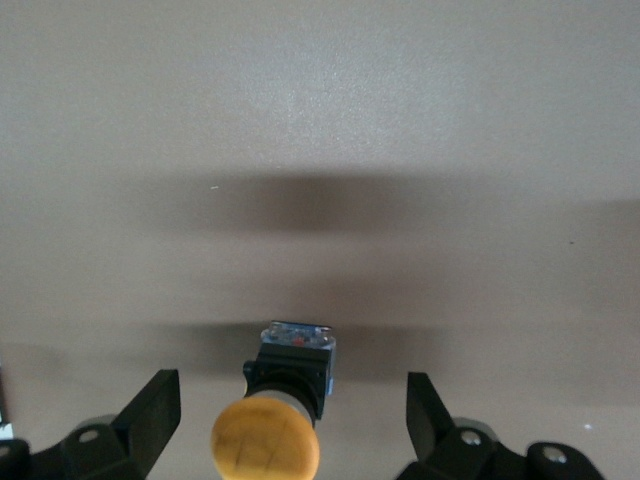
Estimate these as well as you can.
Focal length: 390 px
Operator: Is the point at (22, 390) set back farther from the camera than the point at (205, 83)?
Robot: Yes
Operator: Camera-to-yellow button at (269, 431) range?
Robot: 127 mm
Operator: Estimate how far from the lens the point at (464, 369) is.
Robot: 206 mm
Operator: How far off is the point at (464, 369) from the yellow button at (269, 431)?
Robot: 122 mm
Operator: How far from the camera would you say the point at (194, 82) is?
Robot: 179 mm
Operator: need distance the point at (257, 416) to the point at (22, 390)
Robot: 177 mm
Operator: Estimate depth: the point at (160, 261).
Robot: 199 mm
